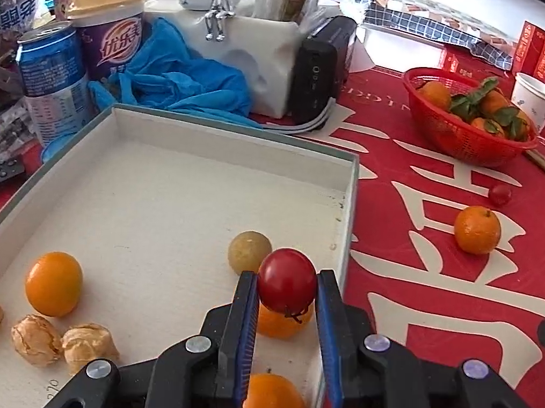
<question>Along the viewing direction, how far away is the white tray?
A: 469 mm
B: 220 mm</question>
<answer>B</answer>
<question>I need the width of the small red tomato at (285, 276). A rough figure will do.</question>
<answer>21 mm</answer>
